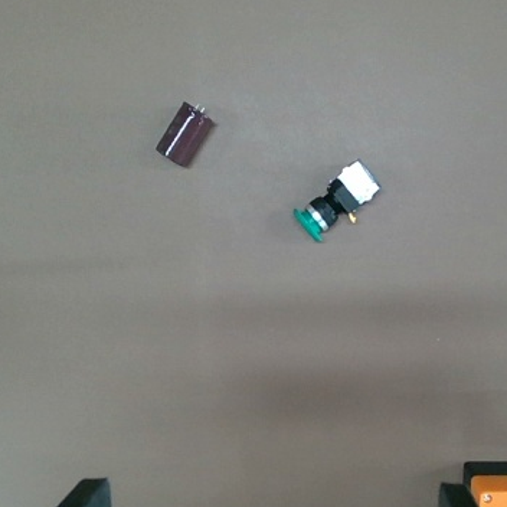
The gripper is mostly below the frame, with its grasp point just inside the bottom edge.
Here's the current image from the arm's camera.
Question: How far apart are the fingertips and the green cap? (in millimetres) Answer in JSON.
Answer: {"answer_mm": 369}

